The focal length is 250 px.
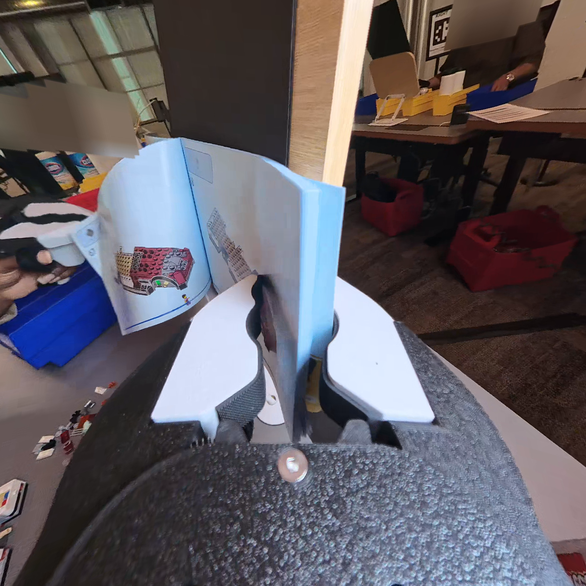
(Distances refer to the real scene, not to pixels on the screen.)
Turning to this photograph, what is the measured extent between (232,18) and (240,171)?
0.07m

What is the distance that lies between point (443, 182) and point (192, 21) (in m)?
2.05

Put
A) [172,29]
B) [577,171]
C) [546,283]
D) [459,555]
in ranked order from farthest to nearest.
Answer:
[577,171] > [546,283] > [172,29] > [459,555]

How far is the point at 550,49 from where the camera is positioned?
8.594 ft

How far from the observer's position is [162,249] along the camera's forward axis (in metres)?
0.23

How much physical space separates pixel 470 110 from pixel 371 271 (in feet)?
3.35

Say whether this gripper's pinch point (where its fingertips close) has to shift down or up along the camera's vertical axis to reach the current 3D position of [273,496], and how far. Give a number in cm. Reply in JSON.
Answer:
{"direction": "down", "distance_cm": 4.6}

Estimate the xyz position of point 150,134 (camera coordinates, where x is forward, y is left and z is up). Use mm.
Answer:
(4556, 2650, 2938)

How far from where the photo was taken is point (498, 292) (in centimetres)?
128.8

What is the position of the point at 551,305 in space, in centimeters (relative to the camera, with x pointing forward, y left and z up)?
(117.1, -122.9, -6.2)

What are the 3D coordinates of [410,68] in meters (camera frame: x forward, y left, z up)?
(1.390, -0.663, 1.267)

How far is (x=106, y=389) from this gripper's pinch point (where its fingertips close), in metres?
0.41

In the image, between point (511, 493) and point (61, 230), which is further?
point (61, 230)

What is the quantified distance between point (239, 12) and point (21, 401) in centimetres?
58.7

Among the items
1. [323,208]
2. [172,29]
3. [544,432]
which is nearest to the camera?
[323,208]

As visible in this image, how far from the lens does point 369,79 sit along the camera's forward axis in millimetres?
4051

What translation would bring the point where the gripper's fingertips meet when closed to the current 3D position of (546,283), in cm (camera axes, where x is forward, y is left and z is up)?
(112.9, -131.3, 4.3)

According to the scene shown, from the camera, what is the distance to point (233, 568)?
38 millimetres

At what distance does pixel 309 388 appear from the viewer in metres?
0.11

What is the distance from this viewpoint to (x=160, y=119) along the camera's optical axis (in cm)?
409.5

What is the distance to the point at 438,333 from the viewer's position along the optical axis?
1.18 m

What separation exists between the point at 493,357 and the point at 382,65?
175.2cm

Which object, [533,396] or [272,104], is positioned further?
[533,396]

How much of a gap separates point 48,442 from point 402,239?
1.95 metres

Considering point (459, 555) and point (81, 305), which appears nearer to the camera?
point (459, 555)

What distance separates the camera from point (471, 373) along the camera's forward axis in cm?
101.7

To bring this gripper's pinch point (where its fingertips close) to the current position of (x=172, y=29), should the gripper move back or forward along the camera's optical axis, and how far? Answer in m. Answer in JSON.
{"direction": "forward", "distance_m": 0.035}
